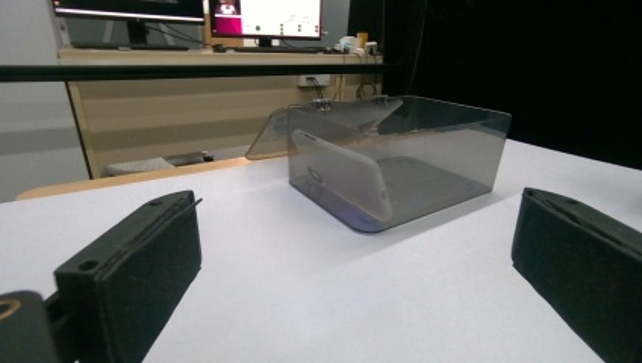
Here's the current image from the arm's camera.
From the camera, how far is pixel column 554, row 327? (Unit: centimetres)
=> 21.7 cm
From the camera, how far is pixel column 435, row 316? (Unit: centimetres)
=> 22.1 cm
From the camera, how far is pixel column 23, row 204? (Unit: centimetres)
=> 34.7 cm
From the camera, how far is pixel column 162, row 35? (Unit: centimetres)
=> 180.4 cm
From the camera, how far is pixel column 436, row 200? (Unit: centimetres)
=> 35.5 cm
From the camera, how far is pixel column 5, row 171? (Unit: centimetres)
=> 111.3 cm
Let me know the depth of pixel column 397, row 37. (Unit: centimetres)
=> 148.0 cm
